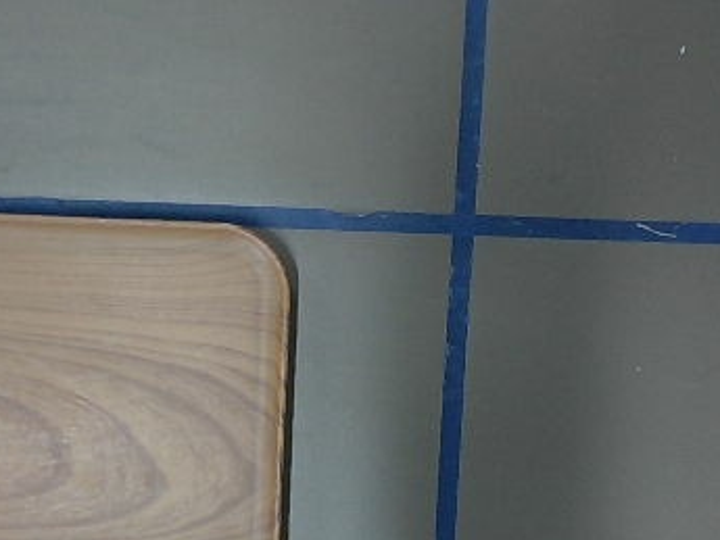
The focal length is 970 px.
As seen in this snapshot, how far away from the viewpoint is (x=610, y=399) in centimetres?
47.6

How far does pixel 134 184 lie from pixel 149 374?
0.302ft

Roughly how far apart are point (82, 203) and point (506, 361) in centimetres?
21.7

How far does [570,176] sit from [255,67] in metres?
0.157

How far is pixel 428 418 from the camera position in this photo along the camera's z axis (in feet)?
1.555

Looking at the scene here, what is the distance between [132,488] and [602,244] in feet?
0.843

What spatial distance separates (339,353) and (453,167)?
0.104m

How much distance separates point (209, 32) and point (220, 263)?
0.355 feet

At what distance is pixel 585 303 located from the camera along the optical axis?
47.0 cm

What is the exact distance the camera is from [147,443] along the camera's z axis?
46.9 centimetres

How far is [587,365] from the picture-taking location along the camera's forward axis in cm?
47.4

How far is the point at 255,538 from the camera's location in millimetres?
476

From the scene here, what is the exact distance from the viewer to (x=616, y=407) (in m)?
0.477

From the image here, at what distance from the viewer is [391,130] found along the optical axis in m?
0.457

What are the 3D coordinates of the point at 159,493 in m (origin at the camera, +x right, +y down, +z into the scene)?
(-0.099, 0.110, 0.472)

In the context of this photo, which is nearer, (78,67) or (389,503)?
(78,67)

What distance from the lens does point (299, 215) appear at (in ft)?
1.511

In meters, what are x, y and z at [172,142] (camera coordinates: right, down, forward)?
(-0.089, -0.060, 0.455)

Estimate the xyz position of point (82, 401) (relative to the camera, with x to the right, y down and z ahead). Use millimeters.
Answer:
(-135, 64, 466)
